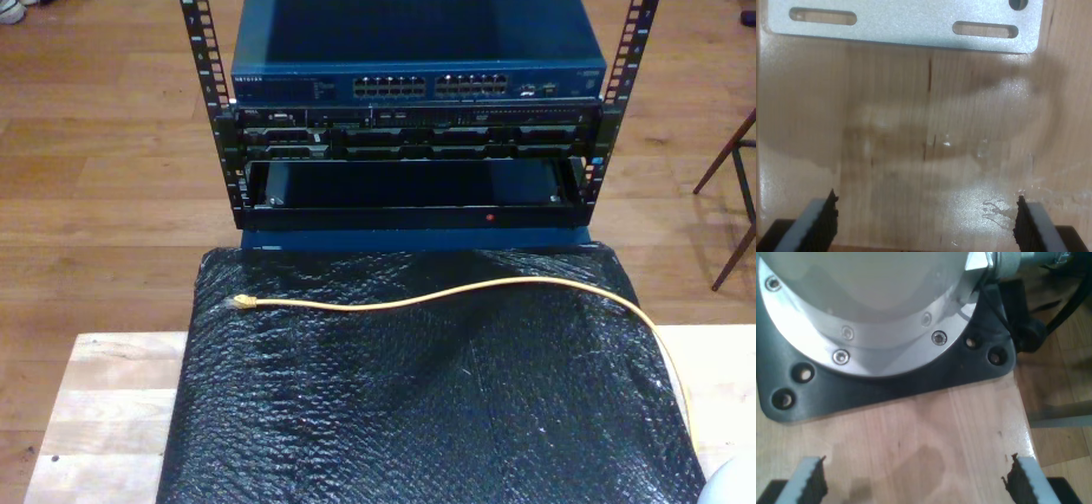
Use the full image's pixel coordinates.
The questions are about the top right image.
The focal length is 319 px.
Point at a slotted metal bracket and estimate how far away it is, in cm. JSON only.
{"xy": [903, 23], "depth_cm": 15.3}
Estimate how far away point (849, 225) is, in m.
0.179
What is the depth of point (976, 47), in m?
0.157
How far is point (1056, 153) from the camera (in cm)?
17.5
